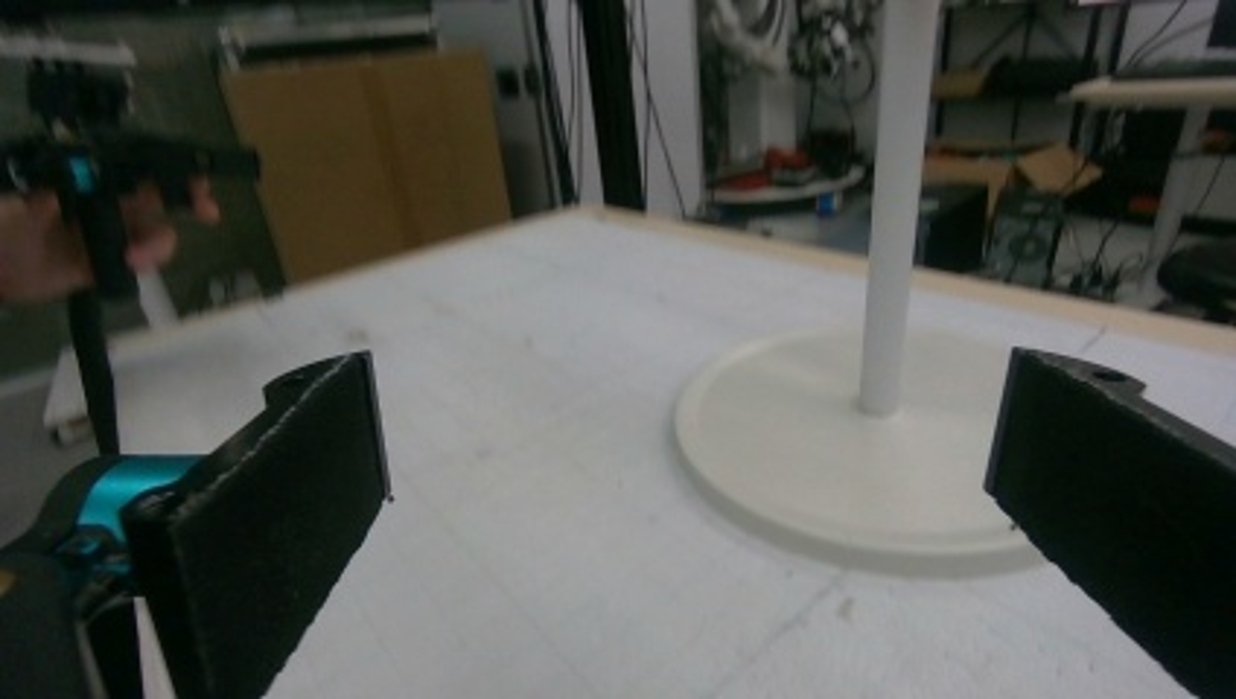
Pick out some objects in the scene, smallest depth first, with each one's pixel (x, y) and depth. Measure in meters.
white round base stand: [773, 432], 0.313 m
black chair: [1205, 275], 0.903 m
brown cardboard panel: [327, 199], 1.887 m
cardboard box: [365, 158], 1.903 m
brown cardboard panel: [447, 149], 2.021 m
cardboard box: [1045, 167], 2.294 m
brown cardboard panel: [1059, 170], 2.326 m
brown cardboard panel: [969, 83], 2.691 m

